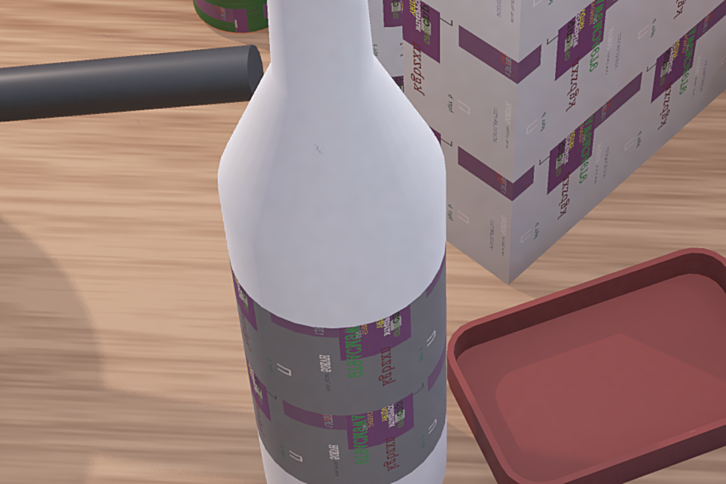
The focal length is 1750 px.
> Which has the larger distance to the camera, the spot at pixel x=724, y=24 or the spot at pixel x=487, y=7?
the spot at pixel x=724, y=24
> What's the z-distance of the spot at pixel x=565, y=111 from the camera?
approx. 724 millimeters
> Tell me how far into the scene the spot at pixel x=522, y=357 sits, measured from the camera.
approx. 754 millimeters
